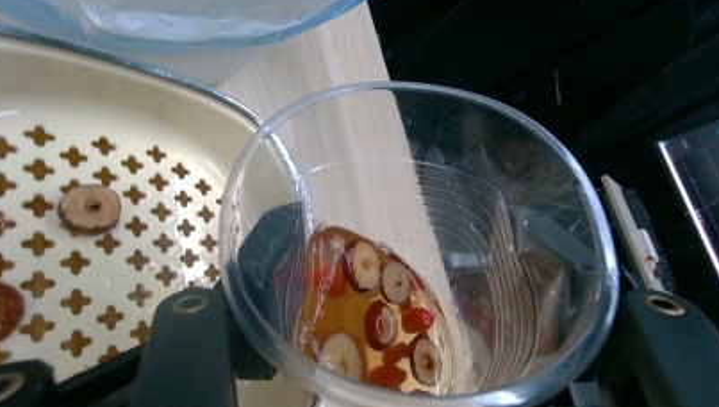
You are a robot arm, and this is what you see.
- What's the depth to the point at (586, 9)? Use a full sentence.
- From the viewpoint of this photo, the point at (586, 9) is 131 cm away.
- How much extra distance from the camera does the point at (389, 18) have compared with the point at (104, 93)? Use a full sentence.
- Relative to the point at (104, 93), the point at (389, 18) is further back by 155 cm.
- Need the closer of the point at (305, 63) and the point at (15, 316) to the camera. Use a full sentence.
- From the camera's viewpoint, the closer of the point at (305, 63) and the point at (15, 316) is the point at (15, 316).
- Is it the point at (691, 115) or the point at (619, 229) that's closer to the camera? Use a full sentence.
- Out of the point at (691, 115) and the point at (619, 229), closest to the camera is the point at (619, 229).
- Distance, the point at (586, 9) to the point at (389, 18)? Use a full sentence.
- The vector from the point at (586, 9) to the point at (389, 18) has a length of 76 cm.
